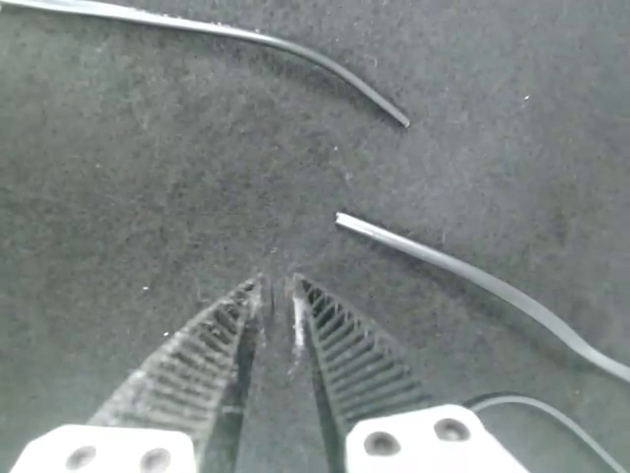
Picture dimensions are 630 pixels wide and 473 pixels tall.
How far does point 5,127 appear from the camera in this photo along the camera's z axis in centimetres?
13.3

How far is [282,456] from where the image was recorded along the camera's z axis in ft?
0.498

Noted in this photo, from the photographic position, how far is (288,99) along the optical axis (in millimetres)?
137

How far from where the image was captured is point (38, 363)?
143 mm

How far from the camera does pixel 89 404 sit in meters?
0.146

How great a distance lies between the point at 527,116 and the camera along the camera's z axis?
5.65 inches

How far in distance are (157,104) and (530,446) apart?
0.559 ft

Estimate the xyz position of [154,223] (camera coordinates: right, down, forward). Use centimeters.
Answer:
(-5.4, -0.4, 14.0)

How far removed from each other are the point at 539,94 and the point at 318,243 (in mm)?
86

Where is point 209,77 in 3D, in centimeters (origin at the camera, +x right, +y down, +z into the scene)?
(-3.5, -4.8, 13.5)

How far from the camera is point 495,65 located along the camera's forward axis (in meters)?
0.141

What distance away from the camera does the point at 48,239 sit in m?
0.138

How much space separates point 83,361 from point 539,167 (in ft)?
0.529

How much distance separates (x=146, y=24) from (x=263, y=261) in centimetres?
7.9

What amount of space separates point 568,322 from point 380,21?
11.8cm

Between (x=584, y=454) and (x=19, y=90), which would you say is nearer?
(x=19, y=90)

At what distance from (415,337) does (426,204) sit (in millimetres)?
45

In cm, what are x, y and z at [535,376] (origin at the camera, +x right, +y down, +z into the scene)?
(7.3, 4.9, 15.5)

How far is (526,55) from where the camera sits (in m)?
0.141
